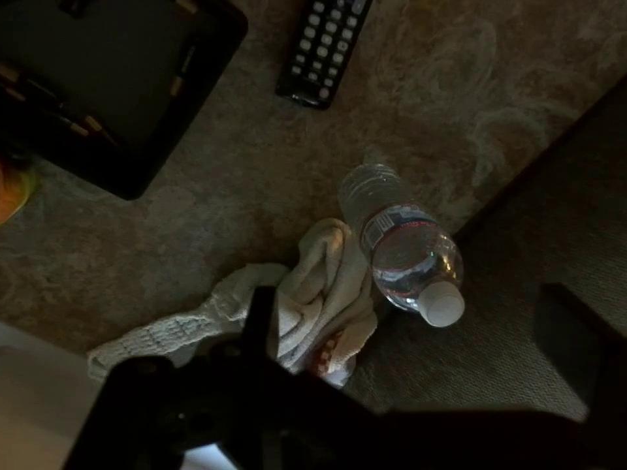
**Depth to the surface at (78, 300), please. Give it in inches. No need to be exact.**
The surface at (78, 300) sits about 19in away.

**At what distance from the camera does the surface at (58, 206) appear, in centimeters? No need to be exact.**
Roughly 43cm.

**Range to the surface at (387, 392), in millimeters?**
The depth is 483mm.

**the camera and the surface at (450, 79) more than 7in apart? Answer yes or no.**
yes

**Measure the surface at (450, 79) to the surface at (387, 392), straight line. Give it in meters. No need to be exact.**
I get 0.31m.

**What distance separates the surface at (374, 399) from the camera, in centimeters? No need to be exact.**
About 49cm from the camera.

